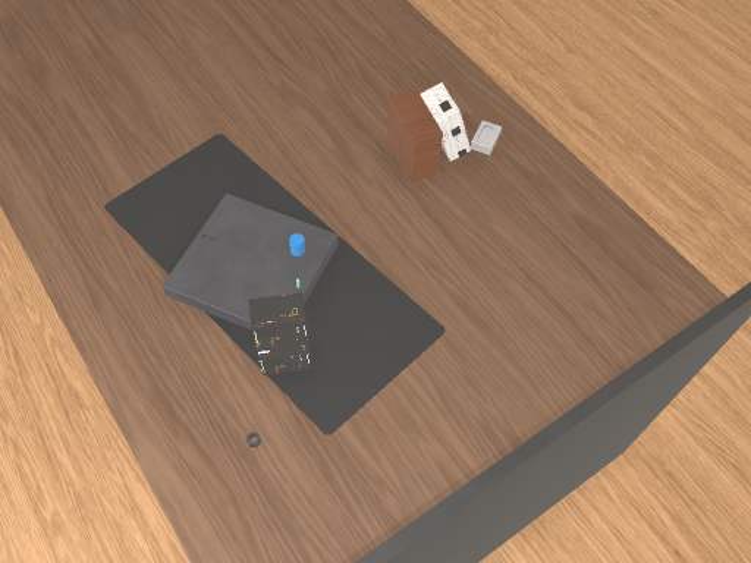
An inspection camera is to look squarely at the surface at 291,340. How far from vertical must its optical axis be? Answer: ~90°.
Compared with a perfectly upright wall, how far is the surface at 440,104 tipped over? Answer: ~71°.
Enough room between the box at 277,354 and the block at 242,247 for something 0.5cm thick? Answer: Yes.
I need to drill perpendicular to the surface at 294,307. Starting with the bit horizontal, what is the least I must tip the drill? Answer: ~90°.
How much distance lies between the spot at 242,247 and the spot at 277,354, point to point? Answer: ~23.1cm.
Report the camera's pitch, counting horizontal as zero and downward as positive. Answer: ~58°.
